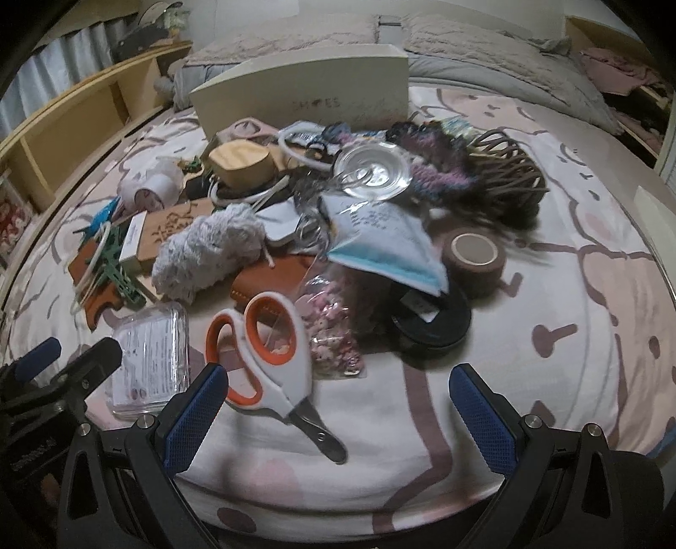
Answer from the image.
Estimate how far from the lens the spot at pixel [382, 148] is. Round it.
Around 0.18 m
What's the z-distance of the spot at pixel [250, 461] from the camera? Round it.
Around 0.10 m
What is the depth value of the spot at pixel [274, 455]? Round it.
Around 0.11 m
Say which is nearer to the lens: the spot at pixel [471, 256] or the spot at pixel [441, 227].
The spot at pixel [471, 256]
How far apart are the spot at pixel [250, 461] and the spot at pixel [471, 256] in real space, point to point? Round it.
Around 0.17 m
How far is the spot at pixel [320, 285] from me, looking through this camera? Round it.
Around 0.14 m
